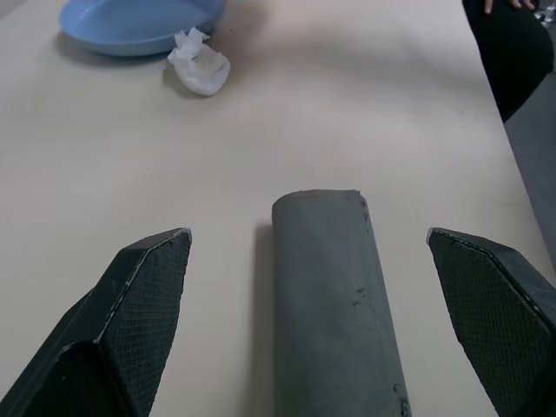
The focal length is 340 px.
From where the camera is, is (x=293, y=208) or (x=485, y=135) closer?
(x=293, y=208)

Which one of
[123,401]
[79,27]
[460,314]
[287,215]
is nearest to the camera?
[123,401]

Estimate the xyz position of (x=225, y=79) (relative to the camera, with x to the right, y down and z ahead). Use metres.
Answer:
(-0.051, -0.125, 0.328)

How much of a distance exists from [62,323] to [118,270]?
13 mm

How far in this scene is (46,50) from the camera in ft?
1.35

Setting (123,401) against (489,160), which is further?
(489,160)

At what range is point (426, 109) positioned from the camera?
11.77 inches

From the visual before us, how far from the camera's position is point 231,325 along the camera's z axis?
7.44 inches

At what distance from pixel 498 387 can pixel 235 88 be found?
0.31m

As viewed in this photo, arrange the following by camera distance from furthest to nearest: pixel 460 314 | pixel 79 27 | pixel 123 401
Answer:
pixel 79 27 > pixel 460 314 > pixel 123 401

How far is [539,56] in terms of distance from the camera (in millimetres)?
817

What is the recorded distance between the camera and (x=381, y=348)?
0.495 feet

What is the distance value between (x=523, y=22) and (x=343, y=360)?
40.58 inches

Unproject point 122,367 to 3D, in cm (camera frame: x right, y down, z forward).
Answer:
(-2.8, 2.8, 6.1)

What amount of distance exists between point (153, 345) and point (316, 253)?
11.7cm

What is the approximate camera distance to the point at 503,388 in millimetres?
68

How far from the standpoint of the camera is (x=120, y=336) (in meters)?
0.06

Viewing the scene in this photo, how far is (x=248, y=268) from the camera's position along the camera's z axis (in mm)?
211

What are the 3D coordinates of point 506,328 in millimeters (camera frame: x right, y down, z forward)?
(45, 24, 67)

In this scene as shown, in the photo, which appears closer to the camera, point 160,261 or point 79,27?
point 160,261

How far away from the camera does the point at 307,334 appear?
6.11 inches

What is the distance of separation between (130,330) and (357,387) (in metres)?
0.11

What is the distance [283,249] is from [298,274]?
0.059ft
